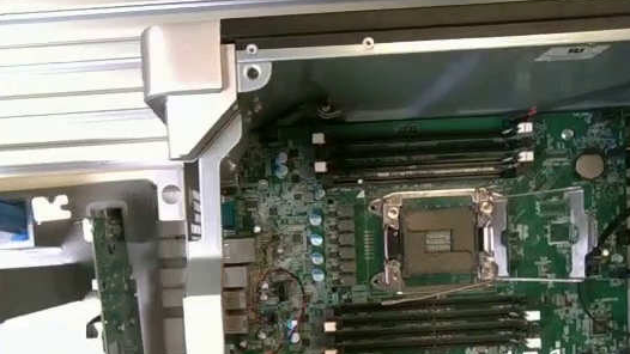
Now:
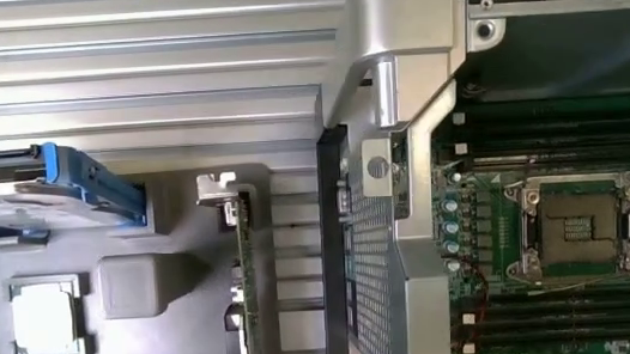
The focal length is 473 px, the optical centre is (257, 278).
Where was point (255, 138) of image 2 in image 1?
[140, 155]
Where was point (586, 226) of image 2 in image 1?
[446, 239]
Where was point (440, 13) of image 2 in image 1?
[208, 59]
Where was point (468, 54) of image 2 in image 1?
[240, 94]
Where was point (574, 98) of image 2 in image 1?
[432, 119]
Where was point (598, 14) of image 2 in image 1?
[357, 59]
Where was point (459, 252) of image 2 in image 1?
[325, 264]
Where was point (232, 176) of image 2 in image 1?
[64, 199]
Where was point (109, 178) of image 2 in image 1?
out of view
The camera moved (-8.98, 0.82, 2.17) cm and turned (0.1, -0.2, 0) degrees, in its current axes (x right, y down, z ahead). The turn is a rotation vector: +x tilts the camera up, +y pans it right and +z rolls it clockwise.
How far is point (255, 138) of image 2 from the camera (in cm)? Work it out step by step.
Same point in image 1: (140, 155)
Lens distortion: small
With the camera's turn undone = (140, 155) rotated by (-0.1, 0.2, 0) degrees = (142, 156)
Shift in x = 142 - 255 = -113 px
Pixels from centre = 142 - 257 = -115 px
Depth = (focal length * move right - pixels from centre * move ahead) / shift = (473 * (-8.98) - (-115) * 2.17) / (-113) = (-4247.54 - (-249.55)) / (-113) = -3997.99 / (-113) = 35.4 cm
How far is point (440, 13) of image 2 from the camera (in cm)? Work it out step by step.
Same point in image 1: (208, 59)
Lens distortion: small
With the camera's turn undone = (208, 59) rotated by (-0.1, 0.2, 0) degrees = (210, 60)
Shift in x = 210 - 440 = -230 px
Pixels from centre = 210 - 257 = -47 px
Depth = (focal length * move right - pixels from centre * move ahead) / shift = (473 * (-8.98) - (-47) * 2.17) / (-230) = (-4247.54 - (-101.99)) / (-230) = -4145.55 / (-230) = 18.0 cm
